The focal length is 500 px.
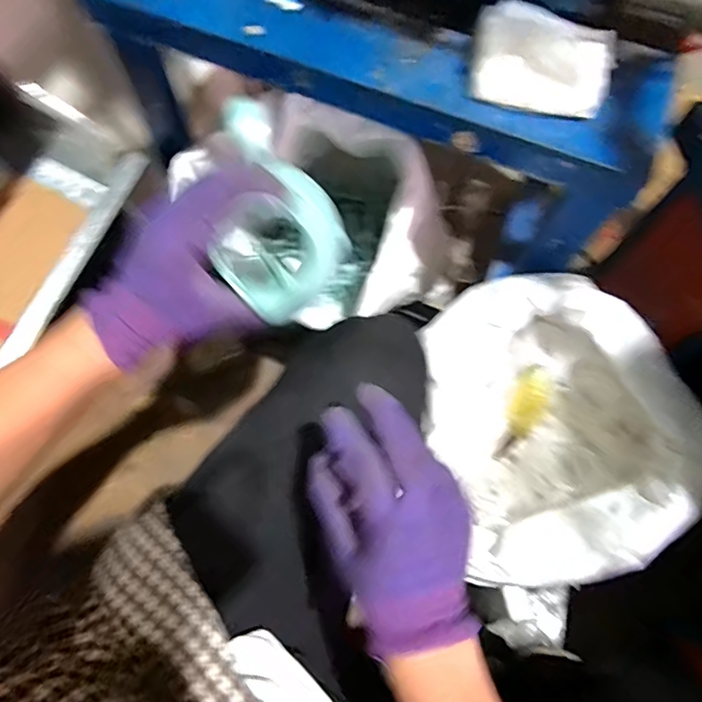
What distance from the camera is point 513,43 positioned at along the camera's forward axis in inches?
18.33

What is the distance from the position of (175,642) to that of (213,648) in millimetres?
28

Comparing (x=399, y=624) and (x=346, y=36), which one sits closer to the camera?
(x=399, y=624)

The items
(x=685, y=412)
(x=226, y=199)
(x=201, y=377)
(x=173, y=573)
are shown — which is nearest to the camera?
(x=226, y=199)

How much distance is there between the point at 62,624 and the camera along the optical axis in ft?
1.281

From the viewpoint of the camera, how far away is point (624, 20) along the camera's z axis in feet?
1.658

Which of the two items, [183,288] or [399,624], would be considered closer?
[399,624]

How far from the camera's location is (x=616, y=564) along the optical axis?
54.2 centimetres

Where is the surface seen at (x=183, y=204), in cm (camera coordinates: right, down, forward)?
(-11.3, -9.9, 33.5)

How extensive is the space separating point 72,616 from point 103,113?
0.863 m

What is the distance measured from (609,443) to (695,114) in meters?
0.438

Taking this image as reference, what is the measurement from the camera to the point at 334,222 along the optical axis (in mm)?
450

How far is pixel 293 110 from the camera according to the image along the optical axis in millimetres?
733

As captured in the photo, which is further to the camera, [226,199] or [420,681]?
[226,199]

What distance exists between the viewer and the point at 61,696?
245 millimetres

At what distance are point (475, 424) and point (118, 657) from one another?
1.654ft

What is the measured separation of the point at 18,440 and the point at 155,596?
6.18 inches

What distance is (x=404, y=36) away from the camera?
52.2 centimetres

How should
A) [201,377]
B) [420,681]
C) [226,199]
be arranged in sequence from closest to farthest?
[420,681]
[226,199]
[201,377]

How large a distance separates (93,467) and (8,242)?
430 mm

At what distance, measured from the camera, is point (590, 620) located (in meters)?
0.789

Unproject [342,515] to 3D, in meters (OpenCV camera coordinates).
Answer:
(-0.005, 0.104, 0.320)

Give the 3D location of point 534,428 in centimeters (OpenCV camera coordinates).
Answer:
(24.7, 10.4, 68.1)
